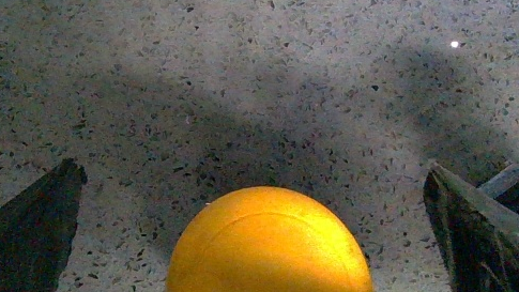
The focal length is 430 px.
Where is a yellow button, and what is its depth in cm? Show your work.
Position in the image: (268, 264)
Endpoints: (171, 262), (365, 262)
Apparent span = 365 - 171 = 194 px
True span ≈ 3.7 cm
Distance = focal length · true span / apparent span = 430 · 3.7 / 194 = 8.2 cm
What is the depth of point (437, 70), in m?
0.17
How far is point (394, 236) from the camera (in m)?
0.15
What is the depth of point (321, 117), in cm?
16.3
